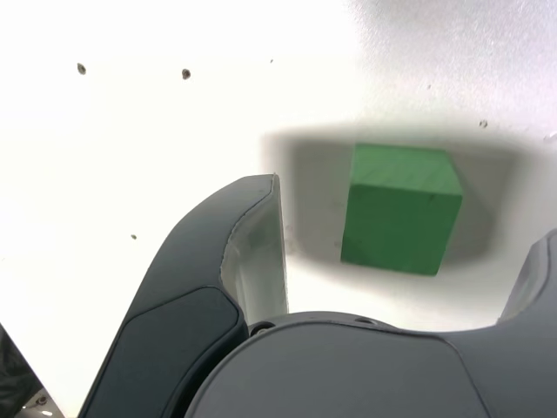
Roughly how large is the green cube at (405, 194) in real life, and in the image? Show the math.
Actual size ≈ 5.3 cm
Edges: (396, 270), (411, 148)
Size in pixels = √((411 - 396)² + (270 - 148)²) = 123 px
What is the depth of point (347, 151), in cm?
16.1
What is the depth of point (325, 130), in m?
0.158
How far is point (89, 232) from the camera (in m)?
0.240
